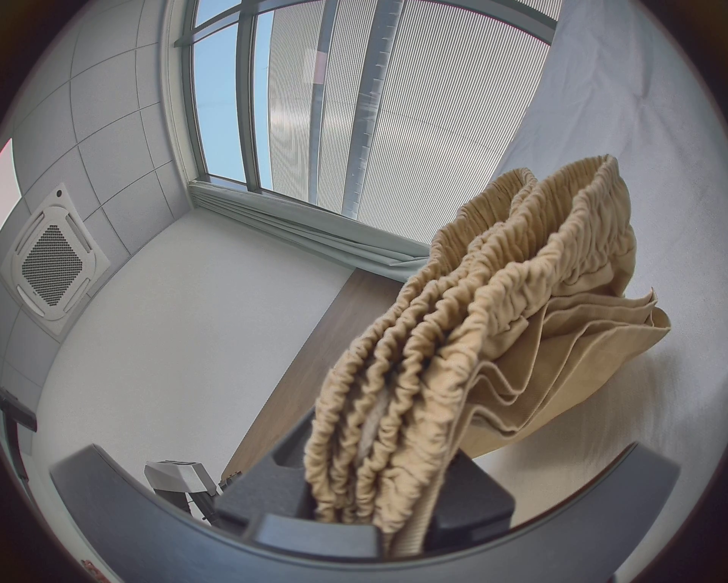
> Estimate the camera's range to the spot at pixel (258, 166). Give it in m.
It's 1.311m away.
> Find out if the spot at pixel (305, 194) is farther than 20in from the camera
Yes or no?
yes
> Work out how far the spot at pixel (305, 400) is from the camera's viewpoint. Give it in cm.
Estimated at 83.8cm.
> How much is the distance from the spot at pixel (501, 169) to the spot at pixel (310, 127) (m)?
Straight line: 1.054m.
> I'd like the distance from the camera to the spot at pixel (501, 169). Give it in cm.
Maybe 57.4cm.
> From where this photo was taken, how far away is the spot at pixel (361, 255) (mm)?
Looks like 1234mm.
